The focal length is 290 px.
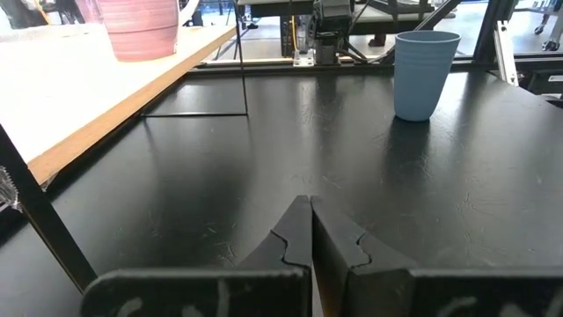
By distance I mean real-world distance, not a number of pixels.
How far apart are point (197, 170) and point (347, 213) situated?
7.89 inches

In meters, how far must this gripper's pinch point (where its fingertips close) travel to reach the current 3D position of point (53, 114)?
0.161

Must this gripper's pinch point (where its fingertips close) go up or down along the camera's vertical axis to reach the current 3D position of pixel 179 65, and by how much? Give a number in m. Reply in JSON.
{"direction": "up", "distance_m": 0.103}

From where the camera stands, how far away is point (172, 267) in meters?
0.248

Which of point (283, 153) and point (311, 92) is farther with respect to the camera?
point (311, 92)

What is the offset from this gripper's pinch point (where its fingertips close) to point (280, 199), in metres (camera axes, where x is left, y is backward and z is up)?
(0.014, -0.206, -0.024)

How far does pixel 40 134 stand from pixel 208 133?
0.322 meters

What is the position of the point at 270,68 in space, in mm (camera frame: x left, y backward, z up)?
(34, -724, 235)

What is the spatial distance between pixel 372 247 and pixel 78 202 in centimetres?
37.5

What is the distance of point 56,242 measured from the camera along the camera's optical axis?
5.03 inches

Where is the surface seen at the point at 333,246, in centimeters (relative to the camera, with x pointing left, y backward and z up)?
(-1.2, -7.0, -2.1)

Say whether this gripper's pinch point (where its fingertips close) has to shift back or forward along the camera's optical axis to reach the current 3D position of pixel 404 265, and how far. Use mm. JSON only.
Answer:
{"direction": "back", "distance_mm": 50}

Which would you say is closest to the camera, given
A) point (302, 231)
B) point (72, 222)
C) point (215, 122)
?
point (302, 231)

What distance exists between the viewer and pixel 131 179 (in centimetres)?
36.4

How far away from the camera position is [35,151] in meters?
0.126

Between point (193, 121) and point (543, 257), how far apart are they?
48.6cm

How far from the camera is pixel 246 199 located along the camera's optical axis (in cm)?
31.9

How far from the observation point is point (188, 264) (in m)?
0.249

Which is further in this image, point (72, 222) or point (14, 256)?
point (72, 222)

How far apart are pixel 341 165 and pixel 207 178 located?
0.171m

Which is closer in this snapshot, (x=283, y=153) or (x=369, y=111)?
(x=283, y=153)

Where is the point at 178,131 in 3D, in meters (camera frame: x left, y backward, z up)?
(0.176, -0.474, 0.049)

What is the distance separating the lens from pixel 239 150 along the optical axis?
412 mm

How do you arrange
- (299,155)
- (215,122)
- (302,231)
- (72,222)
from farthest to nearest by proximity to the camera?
(215,122)
(299,155)
(72,222)
(302,231)

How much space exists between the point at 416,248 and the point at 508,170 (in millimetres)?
185

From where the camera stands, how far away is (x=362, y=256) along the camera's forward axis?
62mm

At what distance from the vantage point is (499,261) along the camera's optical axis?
0.764 feet
